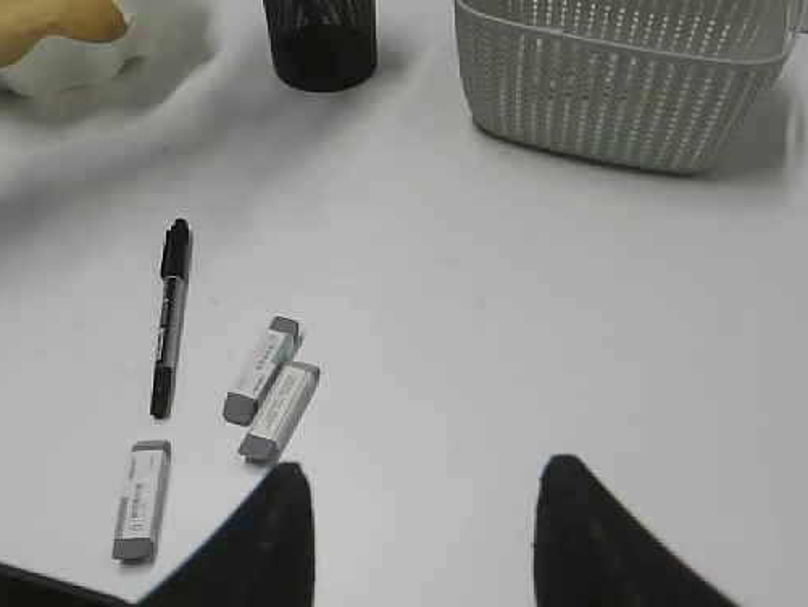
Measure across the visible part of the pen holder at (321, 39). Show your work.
Physical span ≈ 6.9 cm
Edges: (271, 46), (374, 46)
Span in the image = 374 - 271 = 103 px
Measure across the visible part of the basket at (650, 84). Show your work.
Physical span ≈ 17.5 cm
Edges: (463, 86), (770, 86)
Span in the image = 770 - 463 = 307 px
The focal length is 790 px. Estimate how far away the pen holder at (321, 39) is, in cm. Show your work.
Distance from the camera = focal length × physical span / span in the image = 790 × 6.9 / 103 = 52.9 cm
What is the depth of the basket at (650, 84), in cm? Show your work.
Distance from the camera = focal length × physical span / span in the image = 790 × 17.5 / 307 = 45.0 cm
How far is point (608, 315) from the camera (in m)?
0.419
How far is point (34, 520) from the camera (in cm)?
34.8
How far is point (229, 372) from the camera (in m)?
0.397
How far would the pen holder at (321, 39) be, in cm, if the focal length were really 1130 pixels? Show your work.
Distance from the camera = focal length × physical span / span in the image = 1130 × 6.9 / 103 = 75.7 cm
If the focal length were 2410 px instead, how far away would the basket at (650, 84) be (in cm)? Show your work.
Distance from the camera = focal length × physical span / span in the image = 2410 × 17.5 / 307 = 137.4 cm
